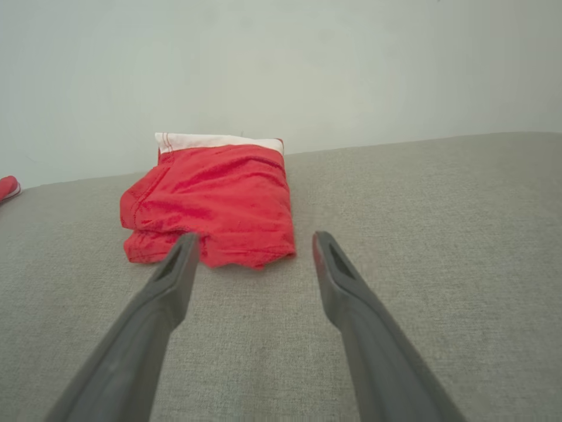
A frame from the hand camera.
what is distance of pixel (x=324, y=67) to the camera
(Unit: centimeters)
51.7 cm

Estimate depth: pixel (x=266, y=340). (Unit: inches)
7.2 in

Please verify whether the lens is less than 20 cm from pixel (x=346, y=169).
no

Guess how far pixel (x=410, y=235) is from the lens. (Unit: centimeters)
24.0 cm

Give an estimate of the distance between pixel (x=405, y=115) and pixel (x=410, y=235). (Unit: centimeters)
39.0 cm

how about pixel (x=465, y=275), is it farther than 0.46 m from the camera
no

